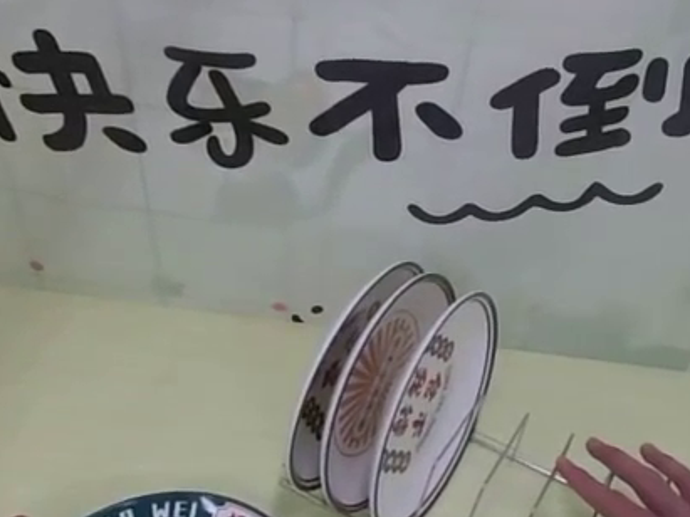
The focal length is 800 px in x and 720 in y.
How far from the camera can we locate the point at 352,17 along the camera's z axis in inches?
21.05

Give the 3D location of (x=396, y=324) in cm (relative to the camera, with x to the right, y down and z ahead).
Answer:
(4.0, 5.5, 61.2)

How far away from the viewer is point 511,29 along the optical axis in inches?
20.74

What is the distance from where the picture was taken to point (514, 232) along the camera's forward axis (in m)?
0.672

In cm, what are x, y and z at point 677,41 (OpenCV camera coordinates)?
(23.1, -16.6, 53.2)

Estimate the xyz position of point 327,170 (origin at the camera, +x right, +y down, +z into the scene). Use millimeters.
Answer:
(-13, -77, 638)

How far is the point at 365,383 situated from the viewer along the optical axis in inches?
23.04

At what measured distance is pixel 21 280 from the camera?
0.807 meters

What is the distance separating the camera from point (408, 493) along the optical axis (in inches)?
23.48

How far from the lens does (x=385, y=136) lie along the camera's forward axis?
606 millimetres

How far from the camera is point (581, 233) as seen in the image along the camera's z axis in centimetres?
66.3

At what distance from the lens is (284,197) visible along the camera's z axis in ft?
2.191
